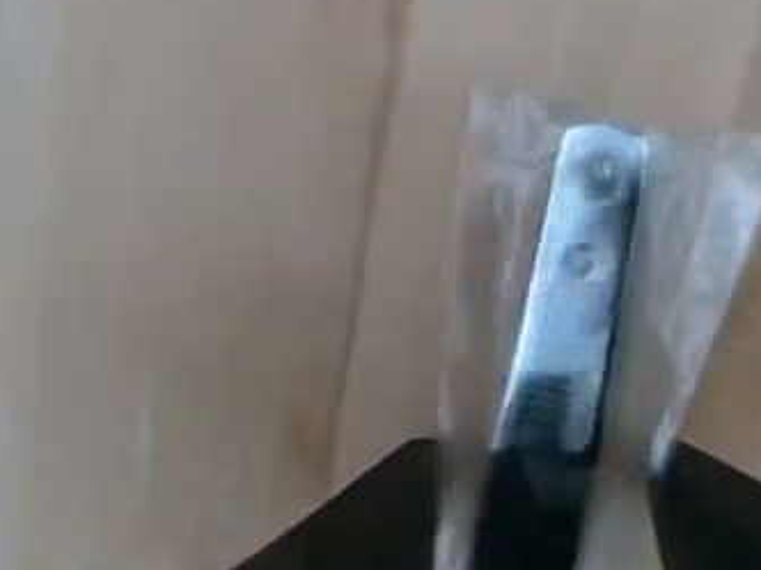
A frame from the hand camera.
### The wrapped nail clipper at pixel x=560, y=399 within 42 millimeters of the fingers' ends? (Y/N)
Y

